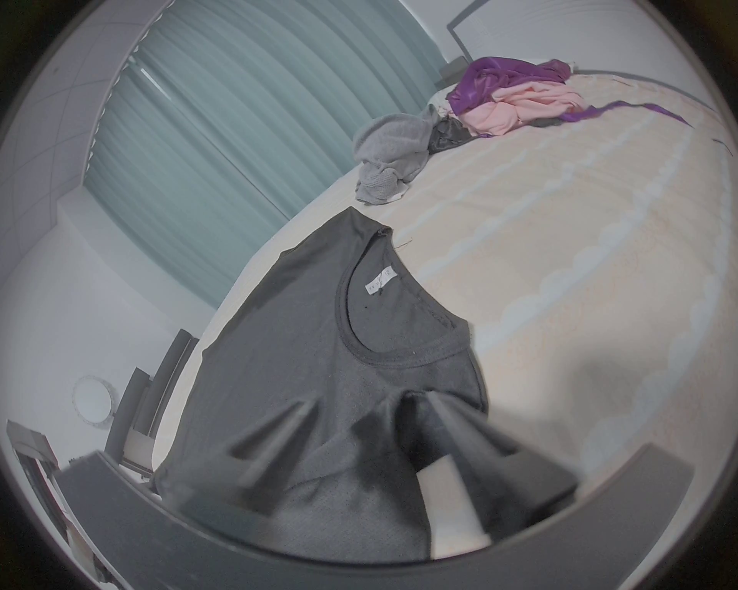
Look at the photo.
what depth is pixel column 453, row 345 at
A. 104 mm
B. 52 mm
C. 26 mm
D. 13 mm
A. 104 mm

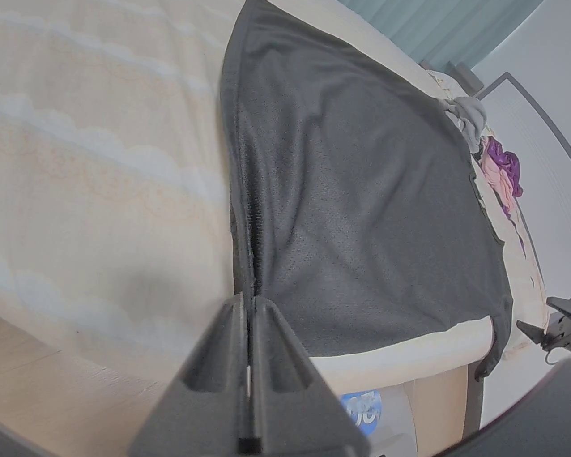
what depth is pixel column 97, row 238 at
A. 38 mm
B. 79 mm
B. 79 mm

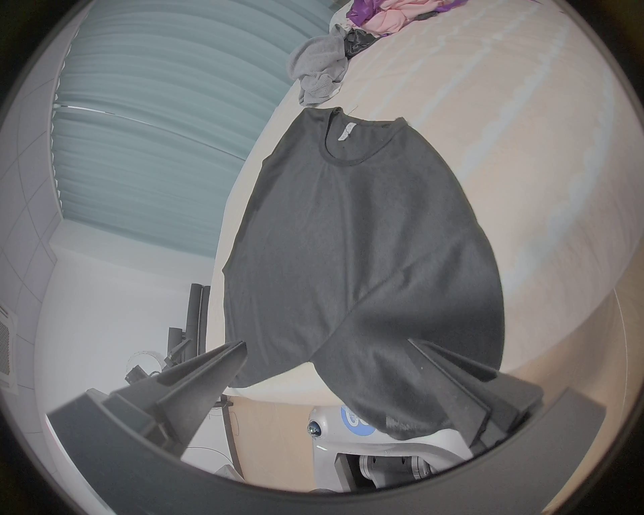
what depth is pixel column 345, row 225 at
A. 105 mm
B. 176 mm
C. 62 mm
B. 176 mm

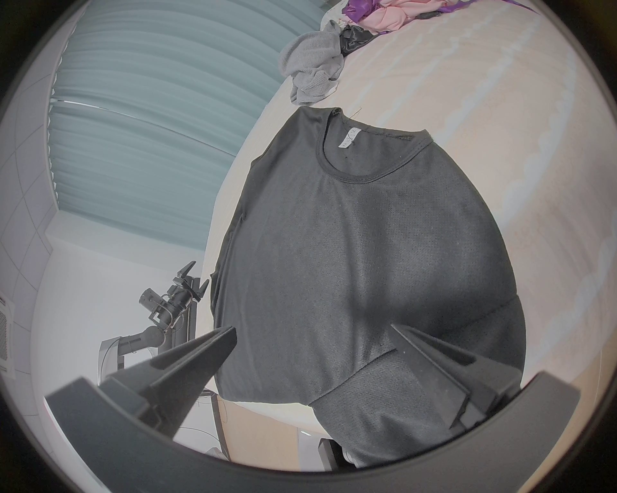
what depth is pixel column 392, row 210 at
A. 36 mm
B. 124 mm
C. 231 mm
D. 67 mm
B. 124 mm

